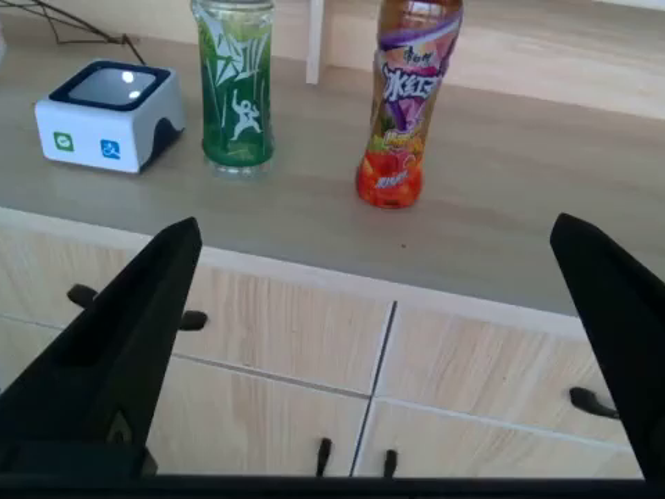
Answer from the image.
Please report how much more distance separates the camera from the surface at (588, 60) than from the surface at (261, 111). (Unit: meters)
~0.259 m.
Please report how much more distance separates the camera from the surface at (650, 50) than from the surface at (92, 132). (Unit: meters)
~0.236 m.
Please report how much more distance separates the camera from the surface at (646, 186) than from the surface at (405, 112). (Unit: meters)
~0.152 m.
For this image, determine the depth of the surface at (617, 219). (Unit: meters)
~0.466 m.
